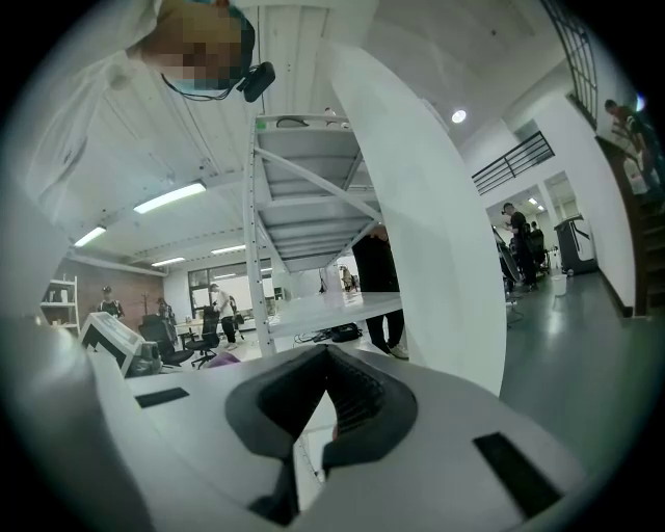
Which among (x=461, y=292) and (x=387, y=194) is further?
(x=387, y=194)

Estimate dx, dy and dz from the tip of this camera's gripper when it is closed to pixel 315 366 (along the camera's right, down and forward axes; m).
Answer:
(-0.002, 0.008, -0.021)

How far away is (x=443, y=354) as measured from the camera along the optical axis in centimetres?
31.2

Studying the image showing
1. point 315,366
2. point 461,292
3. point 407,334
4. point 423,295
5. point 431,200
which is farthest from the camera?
point 407,334

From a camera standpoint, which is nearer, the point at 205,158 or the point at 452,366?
the point at 452,366

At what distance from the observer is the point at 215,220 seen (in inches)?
111.31

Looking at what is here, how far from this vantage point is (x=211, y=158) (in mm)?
1481

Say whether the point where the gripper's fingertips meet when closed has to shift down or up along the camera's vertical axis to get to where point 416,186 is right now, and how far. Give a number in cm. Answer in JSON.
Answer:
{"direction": "up", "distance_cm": 24.9}

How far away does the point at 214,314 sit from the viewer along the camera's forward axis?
265.7 cm

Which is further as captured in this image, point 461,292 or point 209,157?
point 209,157

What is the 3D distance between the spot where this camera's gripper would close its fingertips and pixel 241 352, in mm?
3876

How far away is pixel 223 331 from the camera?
3.332m

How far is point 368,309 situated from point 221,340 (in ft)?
14.628

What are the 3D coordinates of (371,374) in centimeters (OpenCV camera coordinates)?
(1.9, 5.2, 6.5)

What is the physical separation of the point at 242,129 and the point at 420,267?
216.6 centimetres

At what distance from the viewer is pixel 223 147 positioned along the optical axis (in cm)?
141.1

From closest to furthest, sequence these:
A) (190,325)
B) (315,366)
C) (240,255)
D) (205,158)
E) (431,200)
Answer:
(315,366) → (431,200) → (205,158) → (190,325) → (240,255)

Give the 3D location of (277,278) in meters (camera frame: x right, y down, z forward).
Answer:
(-1.621, 0.412, 4.662)

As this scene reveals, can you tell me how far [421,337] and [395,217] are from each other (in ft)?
1.175

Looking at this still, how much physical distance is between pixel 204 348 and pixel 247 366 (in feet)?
11.143

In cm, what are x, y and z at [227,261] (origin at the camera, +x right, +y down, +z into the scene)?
(-287.0, -11.8, 388.3)

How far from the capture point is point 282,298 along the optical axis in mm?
4658

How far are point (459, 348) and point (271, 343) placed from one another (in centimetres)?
47.0

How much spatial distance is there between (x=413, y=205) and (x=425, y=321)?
0.310 m

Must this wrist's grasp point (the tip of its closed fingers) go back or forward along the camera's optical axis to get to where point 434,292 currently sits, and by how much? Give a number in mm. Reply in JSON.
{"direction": "forward", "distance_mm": 229}

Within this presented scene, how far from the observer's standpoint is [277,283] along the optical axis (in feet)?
15.302

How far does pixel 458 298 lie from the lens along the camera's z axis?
273mm
